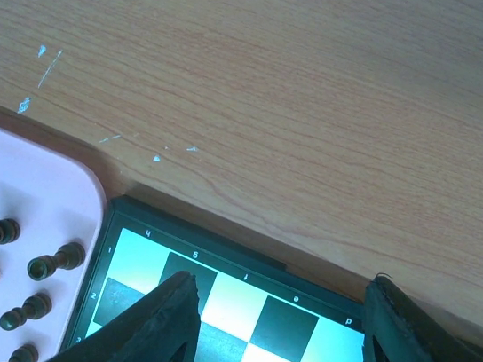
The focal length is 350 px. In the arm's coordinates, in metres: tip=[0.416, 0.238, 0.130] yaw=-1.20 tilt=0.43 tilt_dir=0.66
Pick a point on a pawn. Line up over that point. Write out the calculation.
Pawn: at (37, 304)
Where the gripper would land: (310, 220)
Error right in the picture ≈ -0.177 m
Error up in the picture ≈ -0.060 m
Picture right, in the arm's axes = (cos(yaw), sin(yaw)) = (cos(-1.20), sin(-1.20)) = (0.362, -0.932)
Picture up, in the arm's axes = (-sin(yaw), cos(yaw)) = (0.932, 0.362)
Move = error right · picture right + error up · picture up = -0.177 · (0.362, -0.932) + (-0.060) · (0.932, 0.362) = (-0.120, 0.143) m
Goal = tip + move = (0.416, 0.238) + (-0.120, 0.143) = (0.296, 0.381) m
Distance to move = √((-0.120)² + 0.143²) = 0.187 m
Lined up before moving (within 0.02 m)? 0.187 ≥ 0.02, so no
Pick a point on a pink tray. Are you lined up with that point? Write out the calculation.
Pink tray: at (45, 191)
Where the gripper would land: (310, 220)
Error right in the picture ≈ -0.175 m
Error up in the picture ≈ 0.014 m
Picture right, in the arm's axes = (cos(yaw), sin(yaw)) = (cos(-1.20), sin(-1.20)) = (0.362, -0.932)
Picture up, in the arm's axes = (-sin(yaw), cos(yaw)) = (0.932, 0.362)
Move = error right · picture right + error up · picture up = -0.175 · (0.362, -0.932) + 0.014 · (0.932, 0.362) = (-0.050, 0.168) m
Goal = tip + move = (0.416, 0.238) + (-0.050, 0.168) = (0.366, 0.406) m
Distance to move = √((-0.050)² + 0.168²) = 0.175 m
Lined up (within 0.02 m)? 0.175 ≥ 0.02, so no
